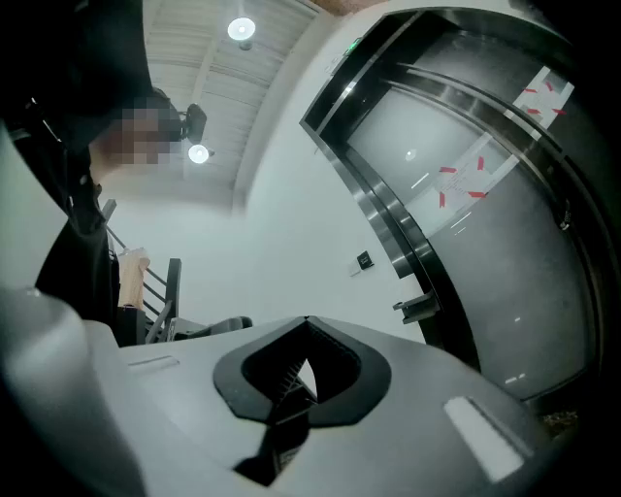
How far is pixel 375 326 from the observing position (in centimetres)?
74.9

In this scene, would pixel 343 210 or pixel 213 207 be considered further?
pixel 213 207

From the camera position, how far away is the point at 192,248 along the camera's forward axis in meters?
3.290

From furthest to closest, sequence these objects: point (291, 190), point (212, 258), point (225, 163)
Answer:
point (225, 163) → point (212, 258) → point (291, 190)

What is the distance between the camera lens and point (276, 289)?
6.330 feet

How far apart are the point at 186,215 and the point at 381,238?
515.6 cm

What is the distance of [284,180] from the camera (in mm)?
2060

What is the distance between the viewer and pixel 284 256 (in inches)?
70.77

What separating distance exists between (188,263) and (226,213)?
6.555ft

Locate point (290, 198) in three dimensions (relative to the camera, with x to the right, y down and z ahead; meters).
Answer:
(-0.258, -0.622, 1.824)

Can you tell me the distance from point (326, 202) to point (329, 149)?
48.6 cm

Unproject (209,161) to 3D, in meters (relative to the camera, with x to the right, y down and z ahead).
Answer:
(-3.356, -2.817, 3.870)

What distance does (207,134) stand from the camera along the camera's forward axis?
3189 millimetres

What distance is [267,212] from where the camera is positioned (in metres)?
2.550

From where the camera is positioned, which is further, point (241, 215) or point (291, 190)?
point (241, 215)

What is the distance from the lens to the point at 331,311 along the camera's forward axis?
106.2 centimetres

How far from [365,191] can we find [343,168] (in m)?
0.283
